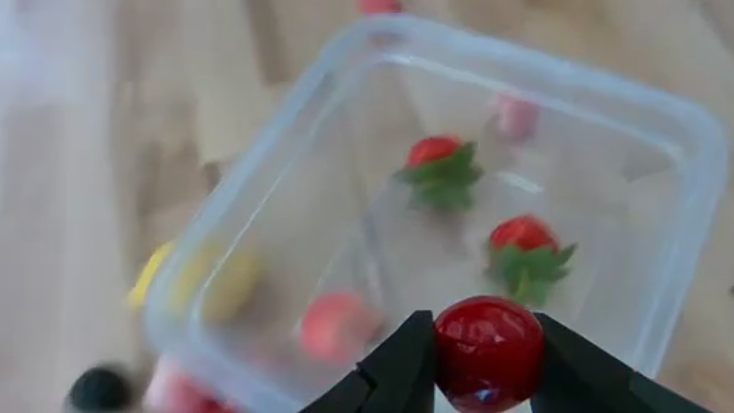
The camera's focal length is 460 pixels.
**Question:** If you rotated this photo by 180 degrees, would the round red cherry near (487,330) be the lower of the two, compared with the strawberry near (529,260)?
**Answer:** No

**Question:** Suppose we store range-from-camera for the round red cherry near (487,330) and the strawberry near (529,260). Which gets the maximum of the two ranges, the round red cherry near (487,330) or the strawberry near (529,260)?
**Answer:** The strawberry

**Question:** Starting from the centre of the picture, which direction leads away from the round red cherry near (487,330), left or right?
**Answer:** Left

**Question:** Hit the round red cherry near (487,330) sideways toward the nearest side edge of the frame. Which way is that, left or right?
**Answer:** Right

